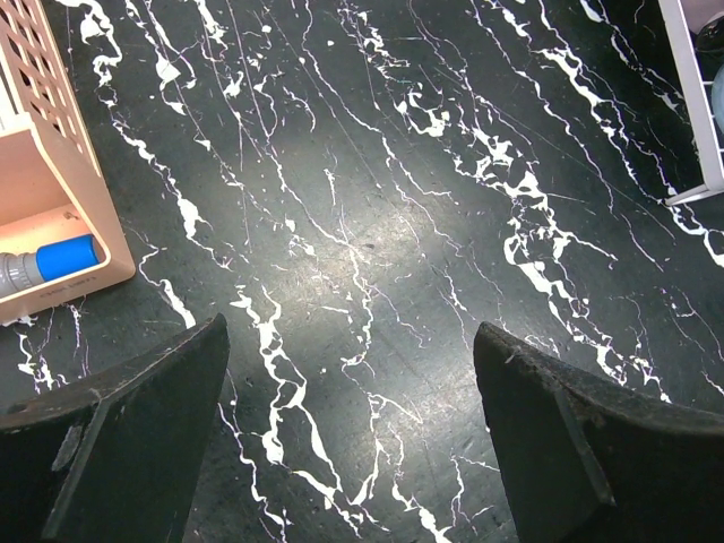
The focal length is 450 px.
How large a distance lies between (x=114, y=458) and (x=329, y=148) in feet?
0.893

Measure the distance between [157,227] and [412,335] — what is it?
0.187 metres

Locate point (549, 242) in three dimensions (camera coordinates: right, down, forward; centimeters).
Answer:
(14.6, -2.4, 33.1)

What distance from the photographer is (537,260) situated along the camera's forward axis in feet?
1.073

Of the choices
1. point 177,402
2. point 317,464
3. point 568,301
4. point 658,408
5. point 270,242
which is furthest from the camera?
point 568,301

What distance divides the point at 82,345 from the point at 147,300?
0.157ft

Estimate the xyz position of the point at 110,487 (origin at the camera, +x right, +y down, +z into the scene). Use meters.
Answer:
(-0.044, 0.038, 0.079)

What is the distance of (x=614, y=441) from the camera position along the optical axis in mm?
67

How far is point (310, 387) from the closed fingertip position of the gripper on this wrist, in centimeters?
15.4

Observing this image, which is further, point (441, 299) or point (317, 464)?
point (441, 299)

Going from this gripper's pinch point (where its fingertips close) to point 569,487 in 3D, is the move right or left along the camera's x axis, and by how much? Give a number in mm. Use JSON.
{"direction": "right", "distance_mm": 42}

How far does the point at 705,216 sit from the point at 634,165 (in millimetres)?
71

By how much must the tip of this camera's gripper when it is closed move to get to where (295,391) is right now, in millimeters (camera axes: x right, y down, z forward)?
(-36, 58, 140)

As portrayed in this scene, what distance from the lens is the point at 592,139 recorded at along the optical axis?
351 mm

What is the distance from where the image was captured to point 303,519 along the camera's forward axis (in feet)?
0.908

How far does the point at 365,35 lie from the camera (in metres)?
0.341

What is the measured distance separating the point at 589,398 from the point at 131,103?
0.334 metres

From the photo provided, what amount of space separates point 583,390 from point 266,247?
0.244m

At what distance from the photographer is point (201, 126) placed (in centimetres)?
31.2

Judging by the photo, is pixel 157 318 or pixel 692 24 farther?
pixel 692 24

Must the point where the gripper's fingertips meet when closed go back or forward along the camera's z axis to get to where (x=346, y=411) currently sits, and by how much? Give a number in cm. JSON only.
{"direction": "forward", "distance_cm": 14.2}

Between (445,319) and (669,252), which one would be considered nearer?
(445,319)

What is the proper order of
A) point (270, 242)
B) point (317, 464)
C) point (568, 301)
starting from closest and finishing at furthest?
point (317, 464)
point (270, 242)
point (568, 301)

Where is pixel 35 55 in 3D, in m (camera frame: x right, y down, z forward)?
(-0.190, -0.131, 0.262)

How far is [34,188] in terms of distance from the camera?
0.255 metres

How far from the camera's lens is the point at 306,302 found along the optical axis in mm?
300

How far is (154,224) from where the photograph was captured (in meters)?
0.296
